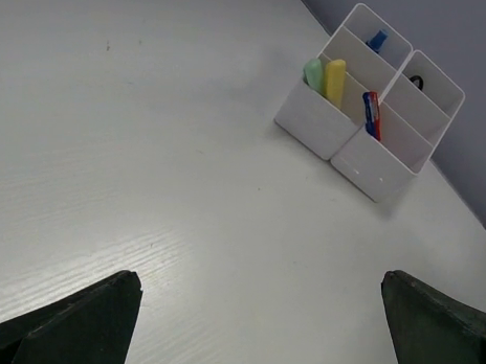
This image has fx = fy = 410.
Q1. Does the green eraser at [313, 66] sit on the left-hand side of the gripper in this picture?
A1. nope

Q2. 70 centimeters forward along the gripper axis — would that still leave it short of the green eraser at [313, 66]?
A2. nope

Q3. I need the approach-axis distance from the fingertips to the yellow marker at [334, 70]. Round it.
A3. 36 centimeters or so.

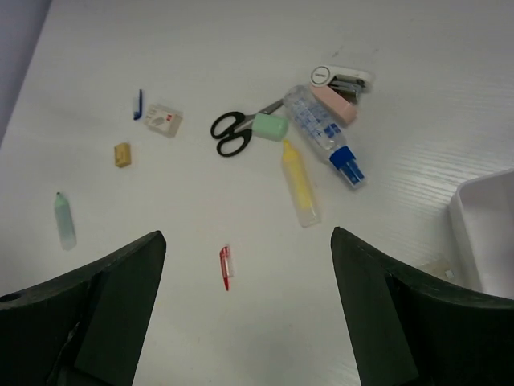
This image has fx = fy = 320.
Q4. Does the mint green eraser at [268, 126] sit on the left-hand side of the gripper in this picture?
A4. nope

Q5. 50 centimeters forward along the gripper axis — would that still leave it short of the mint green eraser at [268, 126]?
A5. nope

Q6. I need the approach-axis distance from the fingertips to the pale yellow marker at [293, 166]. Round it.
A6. 17 centimeters or so.

